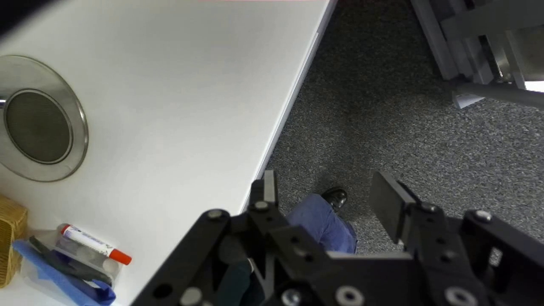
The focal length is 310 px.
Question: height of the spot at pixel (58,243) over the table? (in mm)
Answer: 27 millimeters

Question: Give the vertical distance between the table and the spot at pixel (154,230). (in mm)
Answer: 0 millimeters

